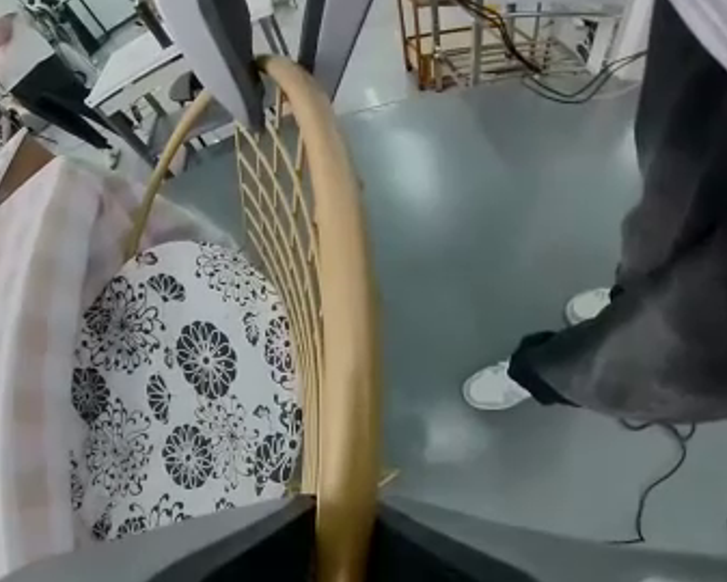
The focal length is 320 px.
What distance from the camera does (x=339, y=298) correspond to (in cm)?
9.2

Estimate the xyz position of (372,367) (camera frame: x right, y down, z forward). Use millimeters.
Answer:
(2, 21, 86)

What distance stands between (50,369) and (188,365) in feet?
0.546

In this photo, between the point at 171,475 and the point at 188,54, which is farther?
the point at 171,475

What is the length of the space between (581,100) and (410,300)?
1.163 m

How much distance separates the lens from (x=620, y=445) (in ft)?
2.049

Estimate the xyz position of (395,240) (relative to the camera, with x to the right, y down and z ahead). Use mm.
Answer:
(96, -151, 972)

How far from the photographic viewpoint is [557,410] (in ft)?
2.262

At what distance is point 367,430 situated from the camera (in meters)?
0.081

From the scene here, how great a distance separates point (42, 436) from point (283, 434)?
238 millimetres

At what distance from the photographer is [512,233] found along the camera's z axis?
0.920m

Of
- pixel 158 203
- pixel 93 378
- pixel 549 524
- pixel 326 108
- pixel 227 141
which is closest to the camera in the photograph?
pixel 326 108

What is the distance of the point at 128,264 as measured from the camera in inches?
15.92

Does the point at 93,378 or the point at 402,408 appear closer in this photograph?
the point at 93,378

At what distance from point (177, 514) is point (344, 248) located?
37.2 cm

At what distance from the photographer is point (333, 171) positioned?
10.7 cm

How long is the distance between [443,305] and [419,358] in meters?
0.160

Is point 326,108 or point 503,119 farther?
point 503,119

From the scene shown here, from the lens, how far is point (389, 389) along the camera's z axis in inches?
30.75

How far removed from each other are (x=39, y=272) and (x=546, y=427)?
947 mm

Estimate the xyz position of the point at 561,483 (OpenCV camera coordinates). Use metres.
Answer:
(0.469, 0.426, 0.614)

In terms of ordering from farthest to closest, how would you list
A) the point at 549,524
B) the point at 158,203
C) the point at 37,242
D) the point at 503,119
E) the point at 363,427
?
the point at 503,119 > the point at 549,524 > the point at 158,203 > the point at 37,242 > the point at 363,427

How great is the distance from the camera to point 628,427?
63.8cm
